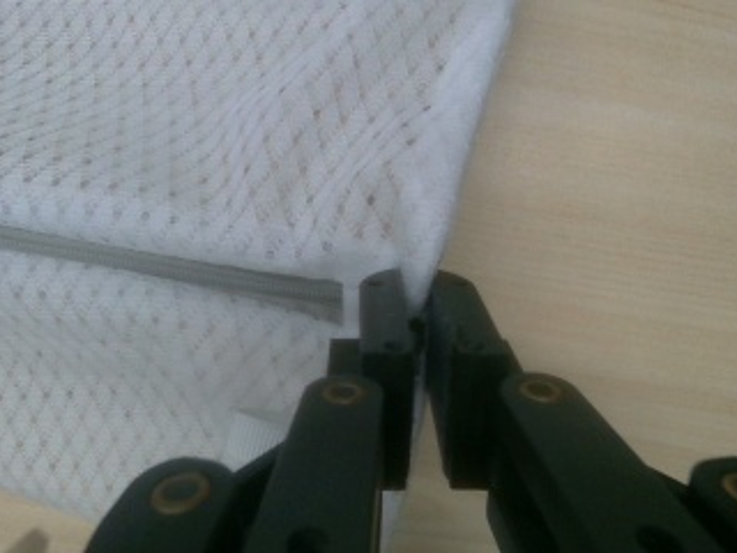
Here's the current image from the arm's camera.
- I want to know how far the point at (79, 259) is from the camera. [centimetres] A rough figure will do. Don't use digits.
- fourteen centimetres
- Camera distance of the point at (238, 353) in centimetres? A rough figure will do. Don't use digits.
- fourteen centimetres
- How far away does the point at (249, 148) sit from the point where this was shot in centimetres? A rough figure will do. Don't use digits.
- fourteen centimetres
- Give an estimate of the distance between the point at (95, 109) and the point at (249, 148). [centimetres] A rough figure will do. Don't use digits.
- five centimetres
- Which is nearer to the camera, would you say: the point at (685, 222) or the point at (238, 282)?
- the point at (238, 282)
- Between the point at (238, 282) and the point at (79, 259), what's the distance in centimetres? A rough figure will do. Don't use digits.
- five centimetres
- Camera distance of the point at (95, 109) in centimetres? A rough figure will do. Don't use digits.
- fifteen centimetres
